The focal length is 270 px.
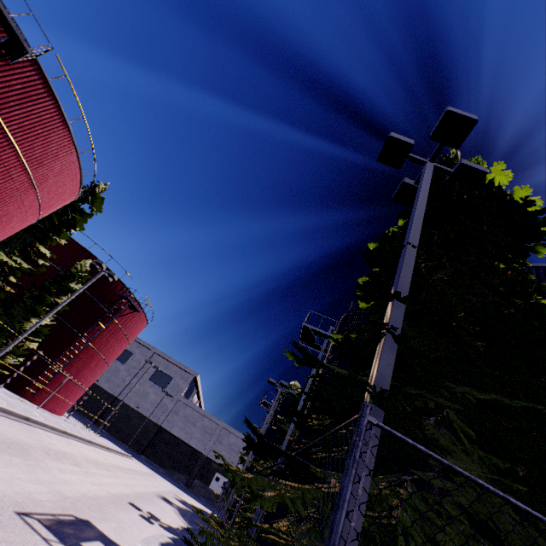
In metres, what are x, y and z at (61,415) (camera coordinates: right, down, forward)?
(-21.78, 14.74, 28.16)

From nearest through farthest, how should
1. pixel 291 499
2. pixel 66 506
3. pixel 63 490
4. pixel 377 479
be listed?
1. pixel 291 499
2. pixel 377 479
3. pixel 66 506
4. pixel 63 490

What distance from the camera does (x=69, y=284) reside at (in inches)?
885

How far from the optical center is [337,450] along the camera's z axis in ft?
13.7

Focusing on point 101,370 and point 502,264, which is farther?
point 101,370

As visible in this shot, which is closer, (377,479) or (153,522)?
(377,479)

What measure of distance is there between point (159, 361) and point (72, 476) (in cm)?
4871

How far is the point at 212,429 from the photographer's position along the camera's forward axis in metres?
50.7

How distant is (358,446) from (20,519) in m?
8.35

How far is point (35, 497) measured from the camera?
735 centimetres

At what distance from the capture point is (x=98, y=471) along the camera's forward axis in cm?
1547

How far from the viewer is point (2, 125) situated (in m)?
13.1

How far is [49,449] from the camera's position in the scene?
13.1 meters

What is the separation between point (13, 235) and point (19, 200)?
6.69 meters

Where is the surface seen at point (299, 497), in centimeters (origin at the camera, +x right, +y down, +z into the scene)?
(36, 308, 373)

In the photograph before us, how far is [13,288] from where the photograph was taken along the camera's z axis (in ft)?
73.8

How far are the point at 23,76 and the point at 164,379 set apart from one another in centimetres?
5259

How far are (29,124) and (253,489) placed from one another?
19262 mm

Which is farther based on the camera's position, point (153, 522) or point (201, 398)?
point (201, 398)

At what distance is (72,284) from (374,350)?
2702 cm

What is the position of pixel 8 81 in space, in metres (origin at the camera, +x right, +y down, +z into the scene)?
(-12.42, -8.98, 12.80)

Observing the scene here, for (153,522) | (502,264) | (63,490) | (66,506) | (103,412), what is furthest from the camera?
(103,412)

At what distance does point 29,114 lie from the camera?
1390 centimetres
